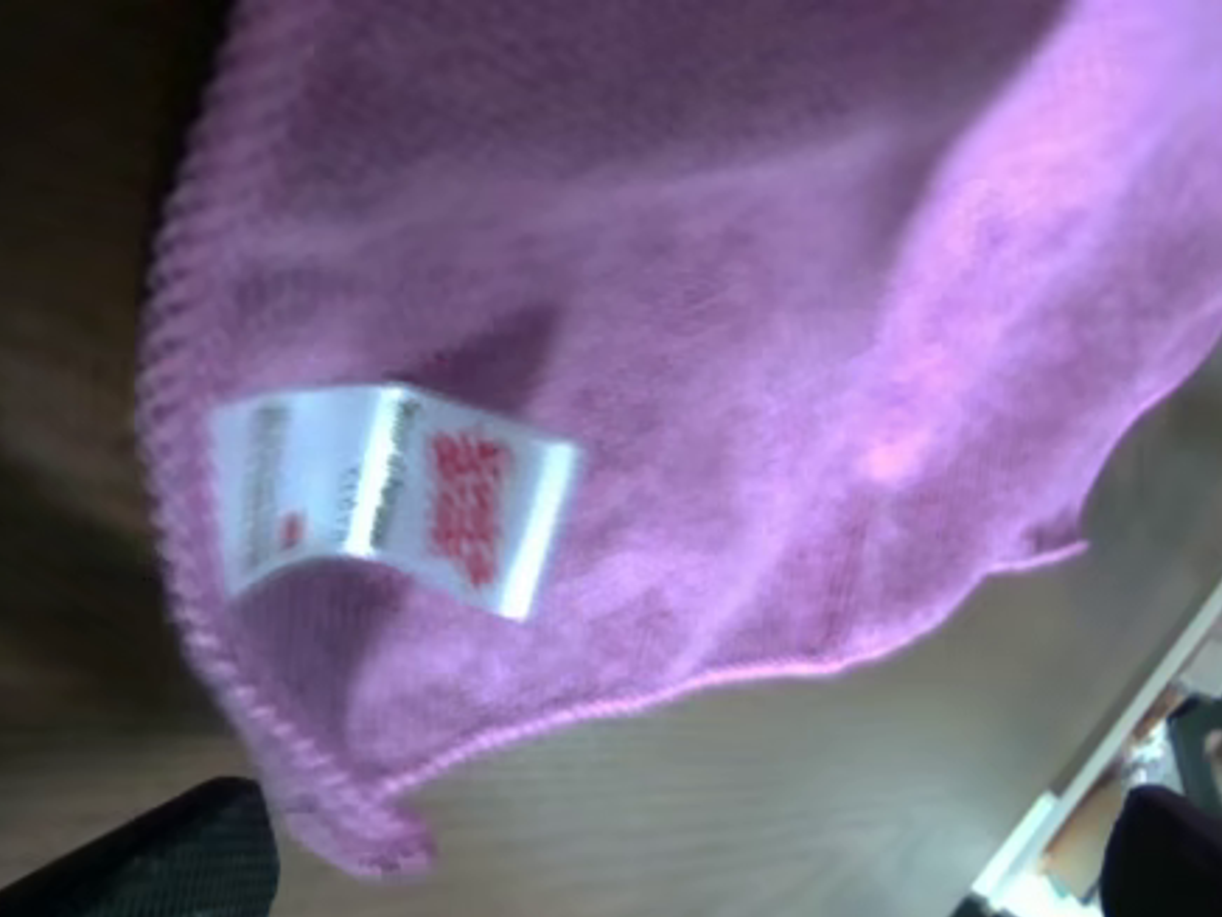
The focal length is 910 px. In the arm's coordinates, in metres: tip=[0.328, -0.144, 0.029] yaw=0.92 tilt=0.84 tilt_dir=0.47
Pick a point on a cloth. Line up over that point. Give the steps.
Cloth: at (831, 248)
Where the gripper would land: (442, 602)
Error right in the picture ≈ 0.069 m
Error up in the picture ≈ 0.025 m
Picture right, in the arm's axes = (cos(yaw), sin(yaw)) = (cos(0.92), sin(0.92)) = (0.606, 0.796)
Picture up, in the arm's axes = (-sin(yaw), cos(yaw)) = (-0.796, 0.606)
Move = error right × picture right + error up × picture up = 0.069 × (0.606, 0.796) + 0.025 × (-0.796, 0.606) = (0.022, 0.070) m
Target = tip + move = (0.328, -0.144) + (0.022, 0.070) = (0.350, -0.074) m
Length of the move = √(0.022² + 0.070²) = 0.073 m
Lined up to begin with (within 0.02 m)? 0.073 ≥ 0.02, so no
